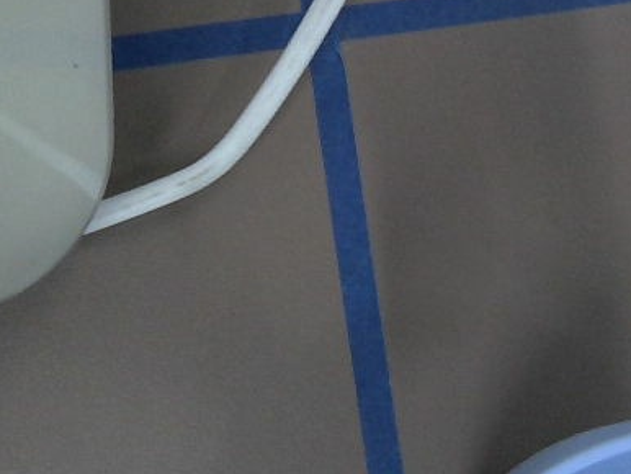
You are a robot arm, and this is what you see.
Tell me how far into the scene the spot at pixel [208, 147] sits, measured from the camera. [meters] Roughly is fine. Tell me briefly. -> The camera is 0.22 m from the spot at pixel [208, 147].
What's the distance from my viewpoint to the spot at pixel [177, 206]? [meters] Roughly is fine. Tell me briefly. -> It's roughly 0.22 m from the lens.
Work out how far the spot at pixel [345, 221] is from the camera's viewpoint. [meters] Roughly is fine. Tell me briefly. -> I'd say 0.22 m.
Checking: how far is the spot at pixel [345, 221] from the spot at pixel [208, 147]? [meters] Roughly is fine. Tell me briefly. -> It's about 0.04 m.
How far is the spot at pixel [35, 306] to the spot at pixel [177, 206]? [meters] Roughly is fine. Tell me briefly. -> Roughly 0.05 m in a straight line.
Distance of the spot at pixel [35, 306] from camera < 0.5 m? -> yes
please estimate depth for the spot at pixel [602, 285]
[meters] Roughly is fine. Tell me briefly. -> It's 0.22 m away.
